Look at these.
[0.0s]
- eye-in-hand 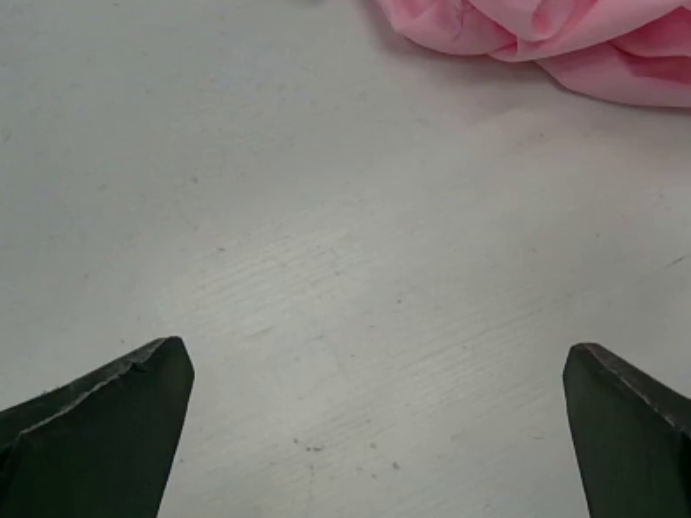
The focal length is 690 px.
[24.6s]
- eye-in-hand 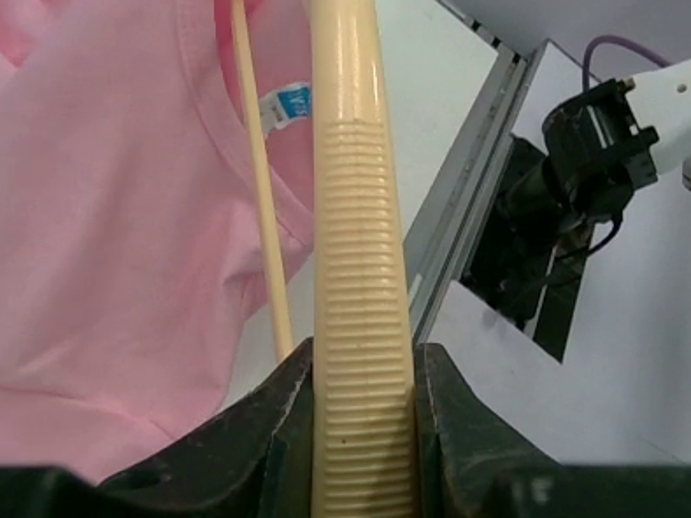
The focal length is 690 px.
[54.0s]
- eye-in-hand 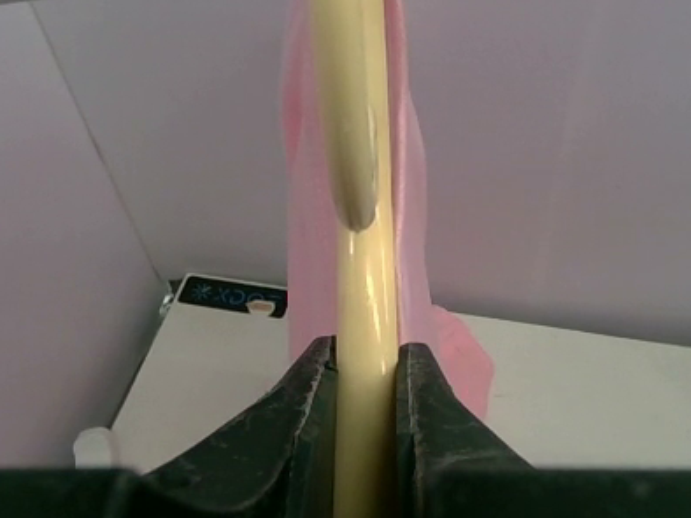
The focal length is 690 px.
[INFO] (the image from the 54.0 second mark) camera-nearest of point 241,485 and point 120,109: point 241,485
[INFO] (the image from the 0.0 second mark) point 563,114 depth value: 14.1 in
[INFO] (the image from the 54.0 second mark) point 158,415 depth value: 24.4 in
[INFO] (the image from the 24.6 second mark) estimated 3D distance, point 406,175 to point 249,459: 19.9 in
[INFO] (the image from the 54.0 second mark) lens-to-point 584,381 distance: 23.9 in
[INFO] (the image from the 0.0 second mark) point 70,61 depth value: 13.9 in
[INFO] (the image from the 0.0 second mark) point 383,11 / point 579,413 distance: 11.2 in
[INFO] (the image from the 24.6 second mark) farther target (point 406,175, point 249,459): point 406,175
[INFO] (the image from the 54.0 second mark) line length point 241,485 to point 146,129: 21.5 in
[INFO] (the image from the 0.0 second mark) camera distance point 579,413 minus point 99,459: 0.9 in
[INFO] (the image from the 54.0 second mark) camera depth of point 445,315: 25.9 in
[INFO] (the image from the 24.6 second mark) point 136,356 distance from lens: 14.3 in
